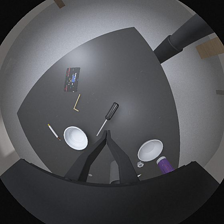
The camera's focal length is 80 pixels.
Question: is the gripper right of the nut @ (139, 163)
Answer: No.

Question: Operator check: the bowl @ (75, 138) left or right of TCP?
Answer: Left.

Question: Going 29 cm along the direction the fingers point: short of the bowl @ (75, 138) still?
Answer: No.

Question: whats the distance to the bottle @ (164, 165) from the gripper fingers
Answer: 31.9 cm.

